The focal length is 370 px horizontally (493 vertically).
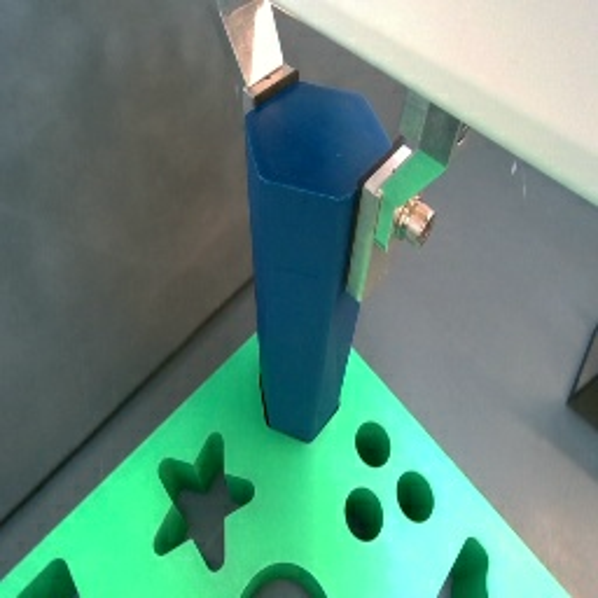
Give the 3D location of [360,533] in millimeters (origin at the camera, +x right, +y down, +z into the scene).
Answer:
(44, 111, 231)

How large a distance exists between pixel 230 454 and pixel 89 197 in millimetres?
158

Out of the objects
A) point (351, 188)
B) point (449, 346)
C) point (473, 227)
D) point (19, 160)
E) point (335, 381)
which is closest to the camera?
point (351, 188)

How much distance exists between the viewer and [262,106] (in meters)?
0.13

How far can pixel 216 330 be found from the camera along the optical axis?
31.0 centimetres

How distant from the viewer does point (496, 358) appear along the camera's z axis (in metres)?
0.31

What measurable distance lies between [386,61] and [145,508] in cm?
19.7

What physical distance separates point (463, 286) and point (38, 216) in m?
0.34

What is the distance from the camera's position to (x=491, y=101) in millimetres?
69

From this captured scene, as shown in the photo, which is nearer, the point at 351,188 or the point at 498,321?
the point at 351,188

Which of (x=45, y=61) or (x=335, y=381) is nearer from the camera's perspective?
(x=335, y=381)

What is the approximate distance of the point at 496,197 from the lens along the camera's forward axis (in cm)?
40.3

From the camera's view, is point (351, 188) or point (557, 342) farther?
point (557, 342)

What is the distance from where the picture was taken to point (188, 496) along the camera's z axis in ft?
0.80

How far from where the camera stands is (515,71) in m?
0.07

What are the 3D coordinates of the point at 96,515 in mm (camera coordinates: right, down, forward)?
(-104, 86, 194)

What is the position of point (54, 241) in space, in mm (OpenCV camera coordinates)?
(-152, -29, 233)

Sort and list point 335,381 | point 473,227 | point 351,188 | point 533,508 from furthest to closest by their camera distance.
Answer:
point 473,227
point 533,508
point 335,381
point 351,188

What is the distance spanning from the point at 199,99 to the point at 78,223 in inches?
4.48

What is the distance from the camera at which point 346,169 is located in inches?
4.47

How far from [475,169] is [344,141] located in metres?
0.37

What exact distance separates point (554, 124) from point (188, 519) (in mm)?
244

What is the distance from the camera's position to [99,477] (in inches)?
9.89
